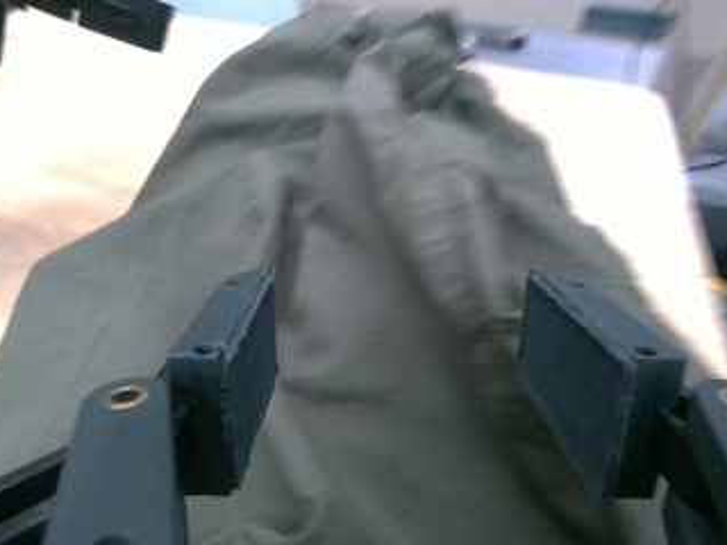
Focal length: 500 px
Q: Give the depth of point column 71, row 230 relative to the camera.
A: Around 28.2 centimetres.
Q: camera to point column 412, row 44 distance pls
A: Around 32.2 centimetres.
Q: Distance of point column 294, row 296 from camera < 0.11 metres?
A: No.
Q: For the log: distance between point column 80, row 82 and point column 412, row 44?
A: Around 29.2 centimetres.
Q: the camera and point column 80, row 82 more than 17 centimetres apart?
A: Yes.
